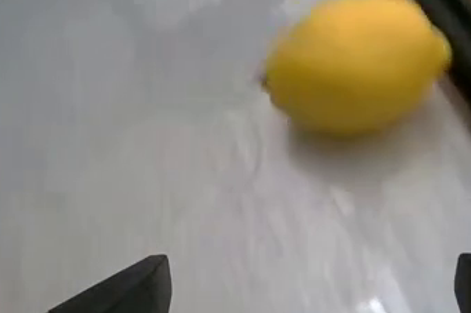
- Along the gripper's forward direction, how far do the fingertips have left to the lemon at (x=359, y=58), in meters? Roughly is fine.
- 0.07 m
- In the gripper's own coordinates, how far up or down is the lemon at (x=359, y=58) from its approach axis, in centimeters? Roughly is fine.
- up: 5 cm
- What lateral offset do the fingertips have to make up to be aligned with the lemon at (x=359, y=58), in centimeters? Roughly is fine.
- right: 2 cm
